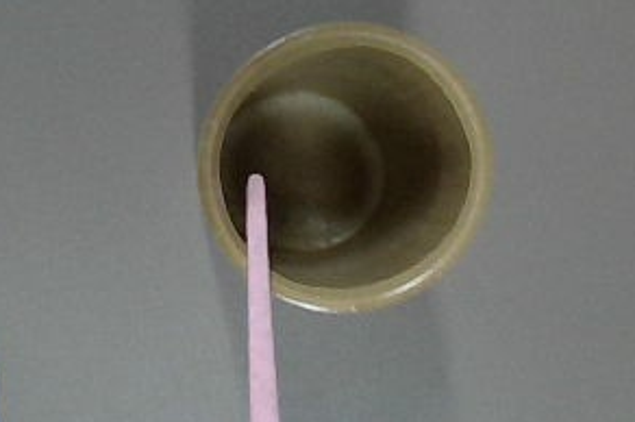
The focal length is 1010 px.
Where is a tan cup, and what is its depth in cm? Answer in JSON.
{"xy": [364, 135], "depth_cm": 37.6}
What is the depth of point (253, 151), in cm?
37.8
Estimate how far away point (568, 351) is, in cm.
40.8
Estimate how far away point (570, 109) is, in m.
0.40
